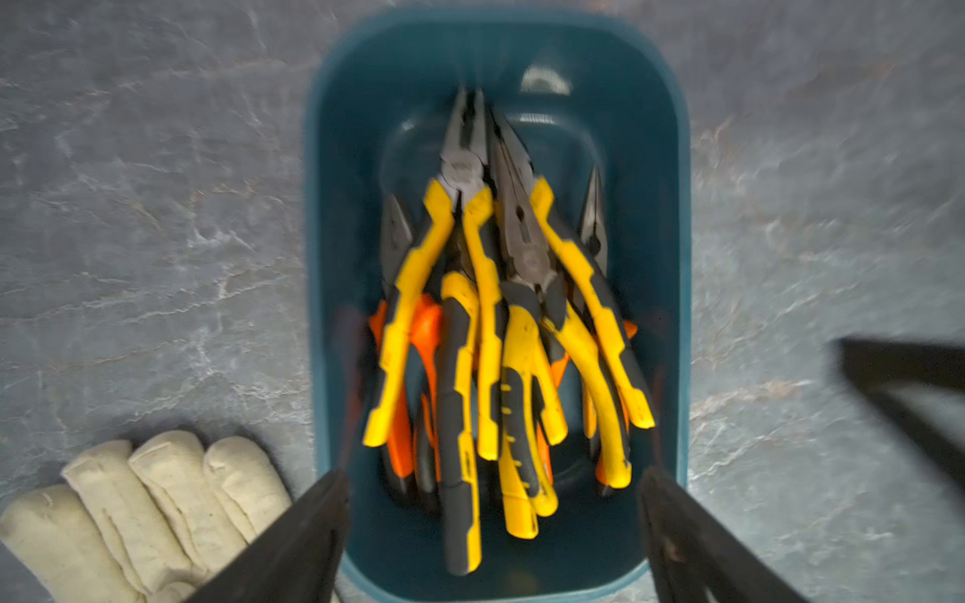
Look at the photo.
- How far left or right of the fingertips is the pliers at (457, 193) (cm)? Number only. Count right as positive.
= -1.5
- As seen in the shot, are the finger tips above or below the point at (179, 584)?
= above
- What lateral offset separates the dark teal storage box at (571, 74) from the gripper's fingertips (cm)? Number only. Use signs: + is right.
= +4.3
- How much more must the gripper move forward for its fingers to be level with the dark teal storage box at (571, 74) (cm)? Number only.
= 14.0
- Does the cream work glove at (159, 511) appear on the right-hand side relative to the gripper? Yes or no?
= no
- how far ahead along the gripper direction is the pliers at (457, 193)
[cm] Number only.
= 11.6
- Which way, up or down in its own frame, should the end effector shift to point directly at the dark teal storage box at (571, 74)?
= up
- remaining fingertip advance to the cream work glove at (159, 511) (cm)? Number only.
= 5.8
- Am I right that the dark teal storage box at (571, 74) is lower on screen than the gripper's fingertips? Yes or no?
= no
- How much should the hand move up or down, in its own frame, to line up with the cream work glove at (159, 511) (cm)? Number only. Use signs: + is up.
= -10.1
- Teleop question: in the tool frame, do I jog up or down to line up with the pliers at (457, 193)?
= up
